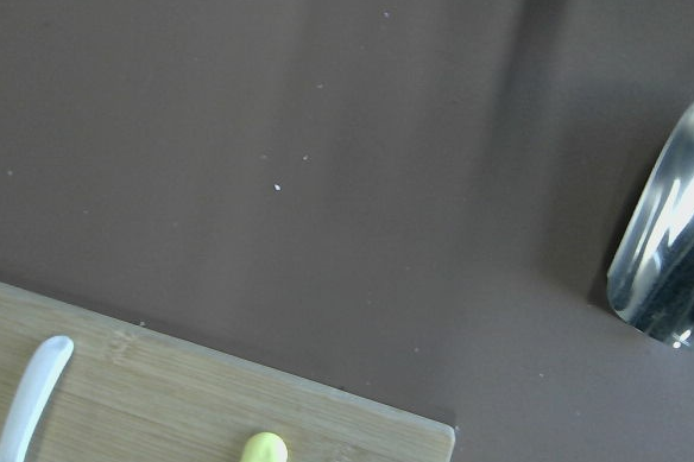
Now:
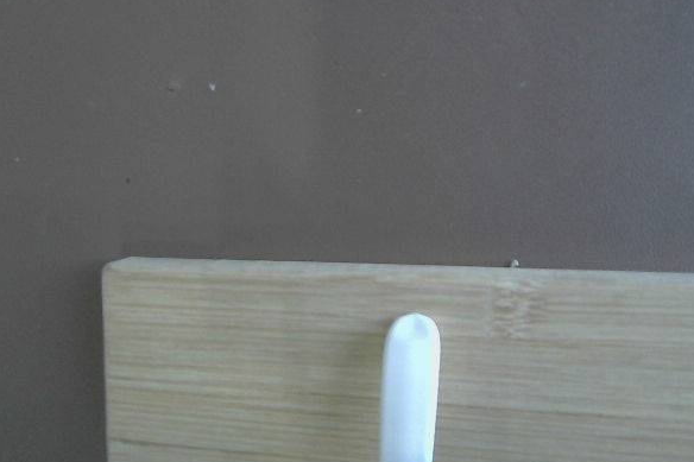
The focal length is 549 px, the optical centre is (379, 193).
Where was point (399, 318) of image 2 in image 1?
[54, 336]
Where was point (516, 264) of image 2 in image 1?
[142, 324]
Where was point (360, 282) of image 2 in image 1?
[43, 310]
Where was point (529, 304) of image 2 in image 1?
[126, 347]
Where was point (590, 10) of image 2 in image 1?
[219, 195]
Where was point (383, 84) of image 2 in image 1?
[104, 201]
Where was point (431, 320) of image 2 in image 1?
[72, 341]
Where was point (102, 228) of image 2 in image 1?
out of view
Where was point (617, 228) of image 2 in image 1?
[200, 318]
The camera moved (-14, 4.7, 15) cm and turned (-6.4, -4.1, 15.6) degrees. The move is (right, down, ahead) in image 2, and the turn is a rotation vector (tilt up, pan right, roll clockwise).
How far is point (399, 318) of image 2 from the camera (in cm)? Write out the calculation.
In image 1: (54, 336)
Lens distortion: small
With the camera's turn undone = (54, 336) rotated by (6.4, 4.1, -15.6) degrees = (152, 340)
Shift in x = 152 - 399 = -247 px
Pixels from centre = 152 - 379 = -227 px
Depth = (focal length * move right - pixels from centre * move ahead) / shift = (549 * (-14) - (-227) * 15) / (-247) = (-7686 - (-3405)) / (-247) = -4281 / (-247) = 17.3 cm
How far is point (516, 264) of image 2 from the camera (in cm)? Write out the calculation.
In image 1: (142, 324)
Lens distortion: small
With the camera's turn undone = (142, 324) rotated by (6.4, 4.1, -15.6) degrees = (225, 309)
Shift in x = 225 - 516 = -291 px
Pixels from centre = 225 - 379 = -154 px
Depth = (focal length * move right - pixels from centre * move ahead) / shift = (549 * (-14) - (-154) * 15) / (-291) = (-7686 - (-2310)) / (-291) = -5376 / (-291) = 18.5 cm
